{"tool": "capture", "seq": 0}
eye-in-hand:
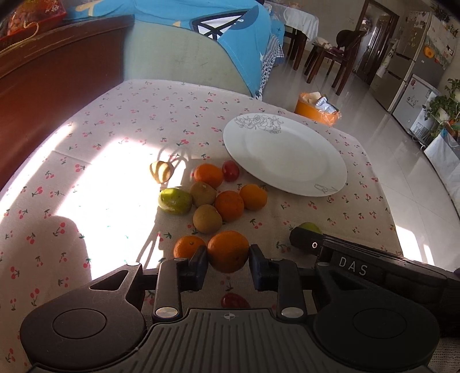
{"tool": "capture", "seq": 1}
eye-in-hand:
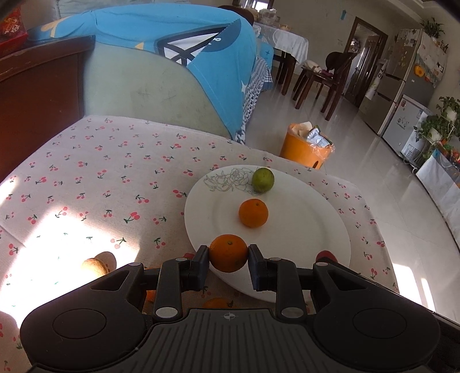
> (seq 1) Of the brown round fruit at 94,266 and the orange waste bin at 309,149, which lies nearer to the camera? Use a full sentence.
Checking the brown round fruit at 94,266 against the orange waste bin at 309,149, the one with less depth is the brown round fruit.
